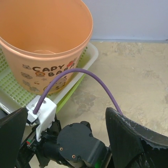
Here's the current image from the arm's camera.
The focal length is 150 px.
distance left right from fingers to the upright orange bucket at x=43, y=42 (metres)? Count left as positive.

0.099

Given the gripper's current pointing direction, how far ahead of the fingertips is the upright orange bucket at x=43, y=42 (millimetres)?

377

